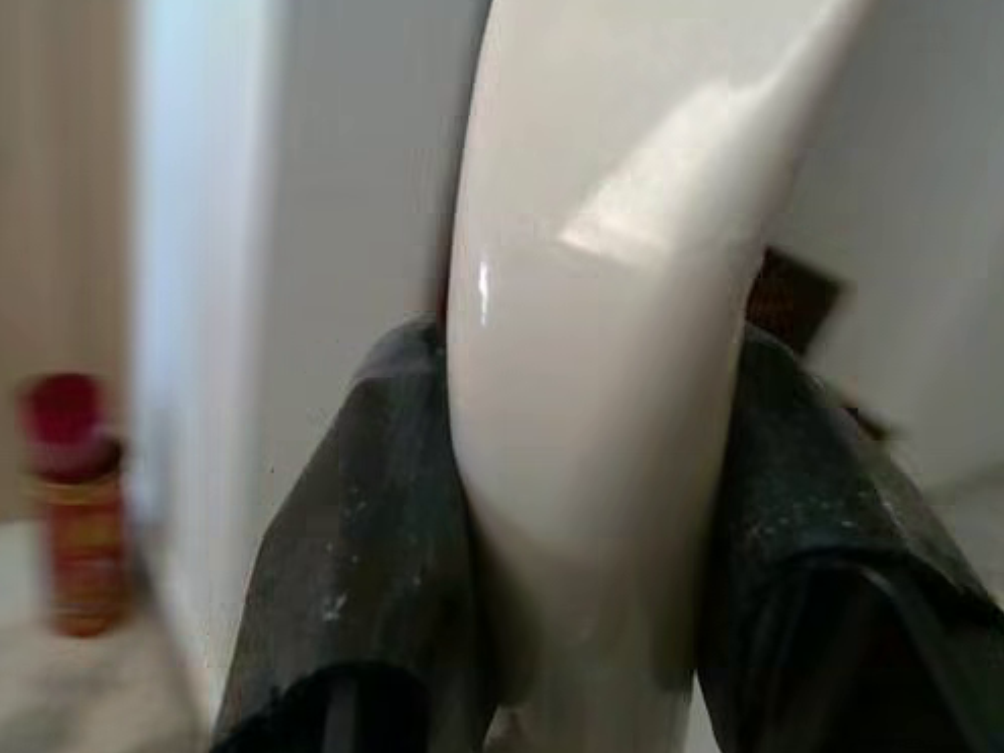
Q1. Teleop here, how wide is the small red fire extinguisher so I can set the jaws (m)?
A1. 0.085

